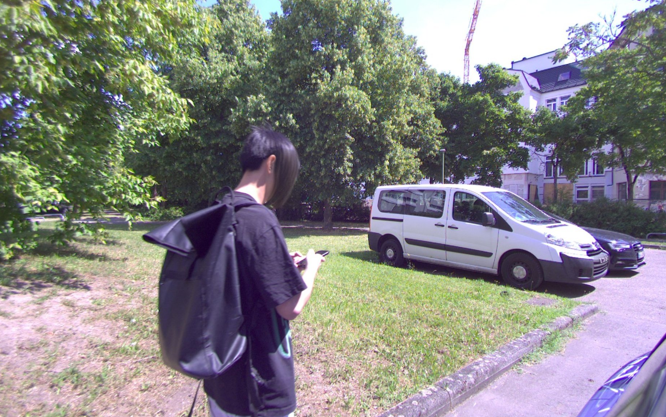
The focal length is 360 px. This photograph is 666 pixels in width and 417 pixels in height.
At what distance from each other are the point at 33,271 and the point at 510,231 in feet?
22.5

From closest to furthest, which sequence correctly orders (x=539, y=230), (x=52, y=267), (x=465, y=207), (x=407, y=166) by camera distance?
(x=52, y=267)
(x=539, y=230)
(x=465, y=207)
(x=407, y=166)

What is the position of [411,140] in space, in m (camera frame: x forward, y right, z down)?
(26.76, 5.84, -4.86)

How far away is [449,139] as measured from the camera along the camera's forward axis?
948 inches

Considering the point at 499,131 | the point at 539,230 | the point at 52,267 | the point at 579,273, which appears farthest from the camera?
the point at 499,131

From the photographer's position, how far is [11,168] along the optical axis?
367 centimetres

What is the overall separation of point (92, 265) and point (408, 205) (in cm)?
716

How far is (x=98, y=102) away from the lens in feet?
18.4

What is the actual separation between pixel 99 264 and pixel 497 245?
251 inches

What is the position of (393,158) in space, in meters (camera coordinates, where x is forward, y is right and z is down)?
(15.78, 2.65, -2.08)

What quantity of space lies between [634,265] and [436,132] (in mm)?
15228

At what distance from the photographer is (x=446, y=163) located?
2491cm

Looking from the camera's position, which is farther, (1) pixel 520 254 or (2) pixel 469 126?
(2) pixel 469 126

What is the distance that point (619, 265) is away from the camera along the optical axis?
7570mm

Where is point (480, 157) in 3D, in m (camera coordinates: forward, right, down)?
(21.71, 8.81, -2.92)

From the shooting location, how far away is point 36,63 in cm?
245

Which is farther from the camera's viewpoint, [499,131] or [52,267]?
[499,131]

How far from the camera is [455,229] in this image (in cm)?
736

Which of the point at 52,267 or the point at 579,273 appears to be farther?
the point at 579,273

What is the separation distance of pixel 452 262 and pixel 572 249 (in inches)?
83.3

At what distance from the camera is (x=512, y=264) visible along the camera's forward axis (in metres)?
6.56

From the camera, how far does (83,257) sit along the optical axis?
14.9 ft

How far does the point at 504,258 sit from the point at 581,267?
119 cm
